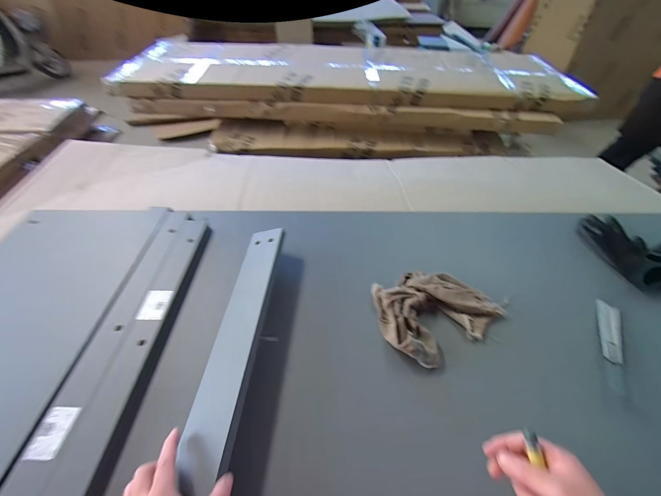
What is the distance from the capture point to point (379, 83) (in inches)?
48.62

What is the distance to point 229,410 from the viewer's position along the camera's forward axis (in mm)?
383

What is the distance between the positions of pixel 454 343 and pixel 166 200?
74.7cm

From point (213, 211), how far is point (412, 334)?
538 millimetres

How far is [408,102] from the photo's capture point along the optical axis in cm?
120.7

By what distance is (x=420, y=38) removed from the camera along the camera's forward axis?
233.5cm

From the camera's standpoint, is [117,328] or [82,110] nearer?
[117,328]

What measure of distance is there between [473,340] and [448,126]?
3.364 ft

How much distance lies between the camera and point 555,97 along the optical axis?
126.0cm

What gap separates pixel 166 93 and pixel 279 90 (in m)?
0.44

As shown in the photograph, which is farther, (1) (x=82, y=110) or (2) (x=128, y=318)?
(1) (x=82, y=110)

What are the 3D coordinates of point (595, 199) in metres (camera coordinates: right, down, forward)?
(0.911, -0.167, 1.024)

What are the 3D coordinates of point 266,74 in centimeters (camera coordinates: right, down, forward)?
(-26.6, -72.1, 124.1)

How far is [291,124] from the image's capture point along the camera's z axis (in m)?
1.28

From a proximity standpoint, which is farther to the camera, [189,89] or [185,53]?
[185,53]

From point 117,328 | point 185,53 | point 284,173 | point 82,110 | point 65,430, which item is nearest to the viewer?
point 65,430

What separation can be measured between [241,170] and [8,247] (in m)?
0.56

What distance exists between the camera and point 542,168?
109.8cm

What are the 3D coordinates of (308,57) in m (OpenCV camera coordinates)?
(-0.103, -0.871, 1.366)

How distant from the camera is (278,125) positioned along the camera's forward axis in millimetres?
1279

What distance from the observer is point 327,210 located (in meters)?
0.79

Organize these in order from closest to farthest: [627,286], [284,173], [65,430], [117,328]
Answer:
[65,430] → [117,328] → [627,286] → [284,173]

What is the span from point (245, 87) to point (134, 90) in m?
0.42
